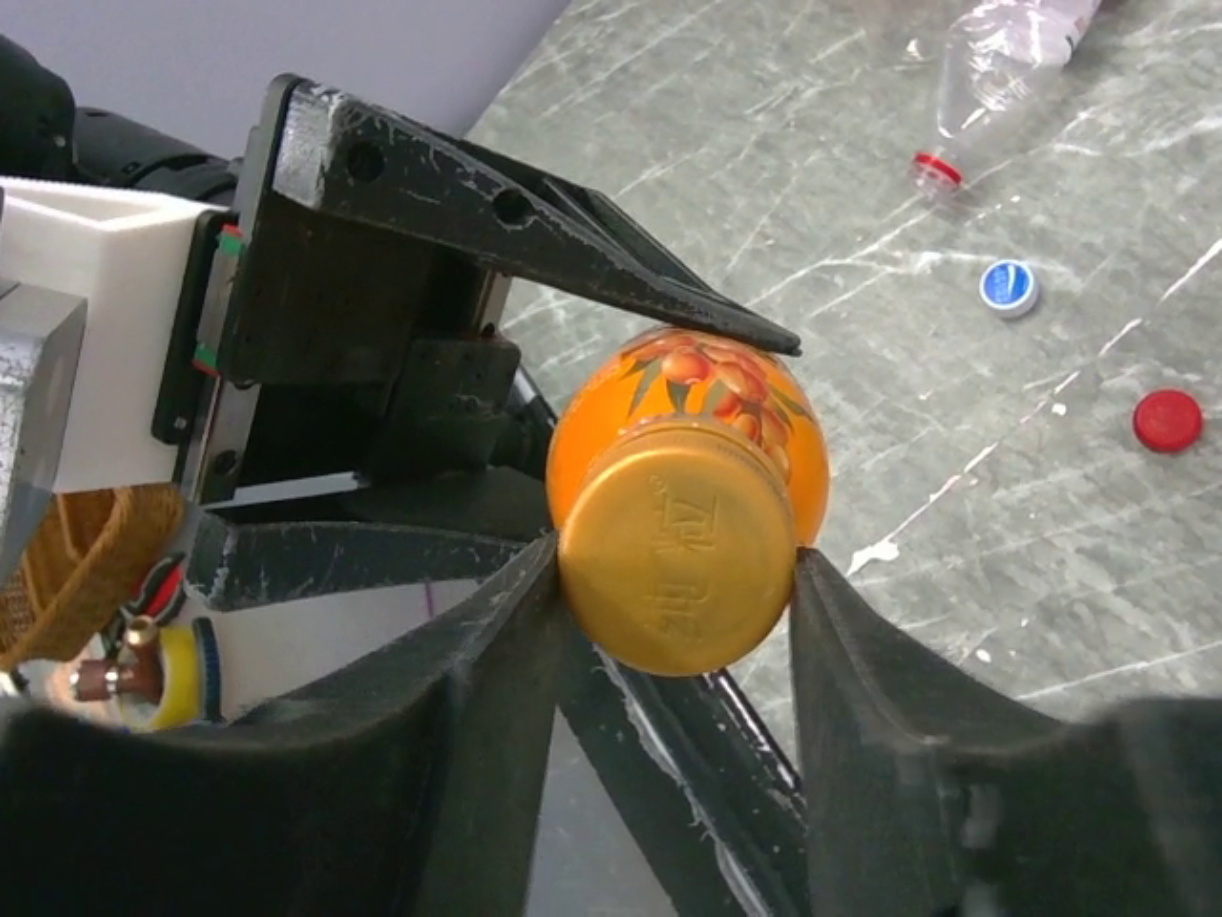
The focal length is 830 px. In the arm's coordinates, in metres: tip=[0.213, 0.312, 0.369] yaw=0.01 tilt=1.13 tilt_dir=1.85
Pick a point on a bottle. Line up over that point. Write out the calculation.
Bottle: at (686, 478)
Going straight down, the gripper lands at: (1020, 596)
Error right in the picture ≈ 0.012 m (as if seen from straight overhead; perspective puts the point's pixel left of the landing spot)
Error up in the picture ≈ 0.011 m
Picture right, in the arm's axes = (cos(yaw), sin(yaw)) = (cos(0.01), sin(0.01)) = (1.000, 0.010)
Picture up, in the arm's axes = (-sin(yaw), cos(yaw)) = (-0.010, 1.000)
Move = error right × picture right + error up × picture up = 0.012 × (1.000, 0.010) + 0.011 × (-0.010, 1.000) = (0.012, 0.011) m
New position = tip + move = (0.213, 0.312) + (0.012, 0.011) = (0.225, 0.323) m
Length of the move = √(0.012² + 0.011²) = 0.016 m
Already lined up (within 0.02 m)? 0.016 < 0.02, so yes
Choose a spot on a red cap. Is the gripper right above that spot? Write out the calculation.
Red cap: at (1169, 411)
Going straight down, the gripper lands at: (1020, 596)
Error right in the picture ≈ 0.081 m
Error up in the picture ≈ 0.092 m
Picture right, in the arm's axes = (cos(yaw), sin(yaw)) = (cos(0.01), sin(0.01)) = (1.000, 0.010)
Picture up, in the arm's axes = (-sin(yaw), cos(yaw)) = (-0.010, 1.000)
Move = error right × picture right + error up × picture up = 0.081 × (1.000, 0.010) + 0.092 × (-0.010, 1.000) = (0.080, 0.093) m
New position = tip + move = (0.213, 0.312) + (0.080, 0.093) = (0.293, 0.405) m
Length of the move = √(0.080² + 0.093²) = 0.123 m
Lined up (within 0.02 m)? 0.123 ≥ 0.02, so no
